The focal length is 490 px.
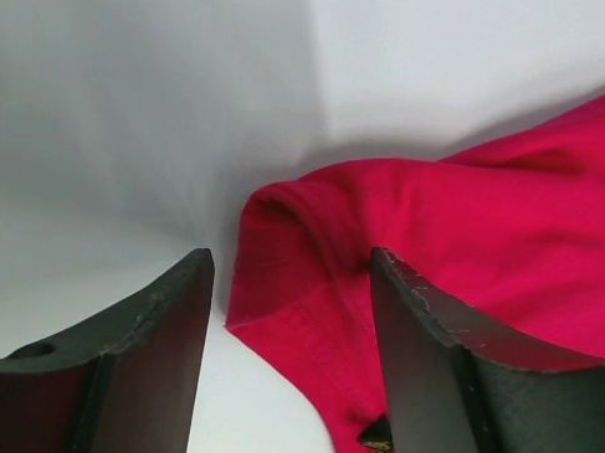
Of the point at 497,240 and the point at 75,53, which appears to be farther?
the point at 497,240

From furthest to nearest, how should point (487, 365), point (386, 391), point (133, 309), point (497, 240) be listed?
point (497, 240)
point (386, 391)
point (133, 309)
point (487, 365)

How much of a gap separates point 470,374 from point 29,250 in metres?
0.133

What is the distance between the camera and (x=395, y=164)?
16.4cm

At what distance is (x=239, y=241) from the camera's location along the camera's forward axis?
16.3cm

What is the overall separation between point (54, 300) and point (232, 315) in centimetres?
5.8

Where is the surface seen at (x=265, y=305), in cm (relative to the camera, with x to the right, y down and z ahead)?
(-1.3, 2.7, 16.6)

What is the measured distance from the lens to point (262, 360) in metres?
0.184

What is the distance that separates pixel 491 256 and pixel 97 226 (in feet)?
0.463

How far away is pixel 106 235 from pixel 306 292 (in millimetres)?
68

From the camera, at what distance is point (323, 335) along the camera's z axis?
18.0cm

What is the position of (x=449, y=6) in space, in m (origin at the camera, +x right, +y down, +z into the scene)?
(0.048, -0.072, 0.154)

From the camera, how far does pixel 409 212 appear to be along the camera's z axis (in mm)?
171

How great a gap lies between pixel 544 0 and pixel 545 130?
4.5 centimetres

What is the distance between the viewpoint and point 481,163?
175 mm

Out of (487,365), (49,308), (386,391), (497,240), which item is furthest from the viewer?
(497,240)

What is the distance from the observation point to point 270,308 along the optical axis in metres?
0.166

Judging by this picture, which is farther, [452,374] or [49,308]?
[49,308]

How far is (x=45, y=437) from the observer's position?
0.057 meters

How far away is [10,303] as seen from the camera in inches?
5.93

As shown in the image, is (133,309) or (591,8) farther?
(591,8)

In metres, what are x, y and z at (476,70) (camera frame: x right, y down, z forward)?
(0.060, -0.054, 0.165)

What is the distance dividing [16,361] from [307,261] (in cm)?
10.9
